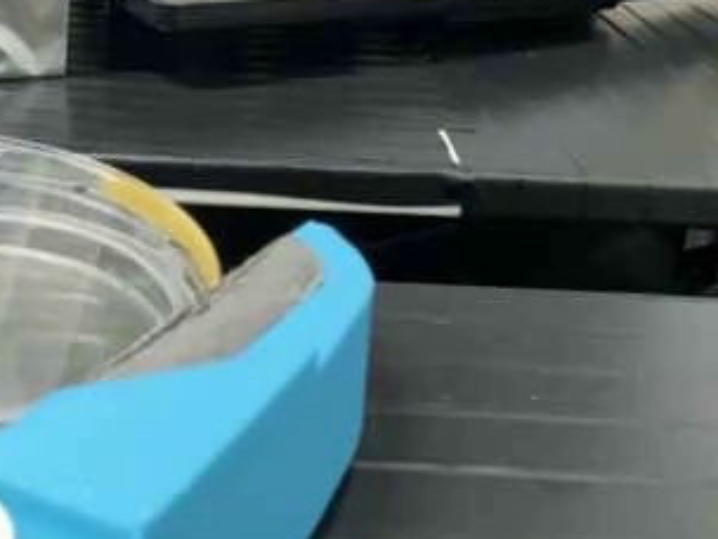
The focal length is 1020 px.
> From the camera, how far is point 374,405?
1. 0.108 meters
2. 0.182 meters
2.
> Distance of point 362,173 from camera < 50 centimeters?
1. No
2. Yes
2.
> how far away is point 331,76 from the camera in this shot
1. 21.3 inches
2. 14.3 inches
2.
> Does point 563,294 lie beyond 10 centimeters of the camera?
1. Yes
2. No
1.
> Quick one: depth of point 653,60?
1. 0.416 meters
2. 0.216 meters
1.
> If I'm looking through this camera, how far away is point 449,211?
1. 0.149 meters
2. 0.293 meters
2.
